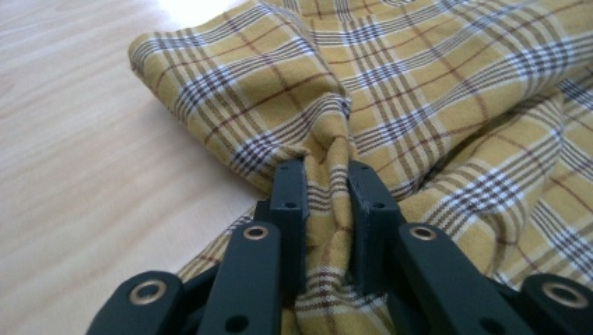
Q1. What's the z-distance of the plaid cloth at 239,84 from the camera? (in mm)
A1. approx. 105 mm

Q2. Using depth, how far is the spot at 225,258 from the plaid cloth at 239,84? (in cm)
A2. approx. 6.4 cm

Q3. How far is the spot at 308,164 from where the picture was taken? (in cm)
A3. approx. 9.8 cm

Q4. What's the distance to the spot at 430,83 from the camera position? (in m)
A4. approx. 0.129 m

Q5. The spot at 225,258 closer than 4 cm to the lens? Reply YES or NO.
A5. NO

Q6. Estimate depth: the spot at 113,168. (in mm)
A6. approx. 132 mm

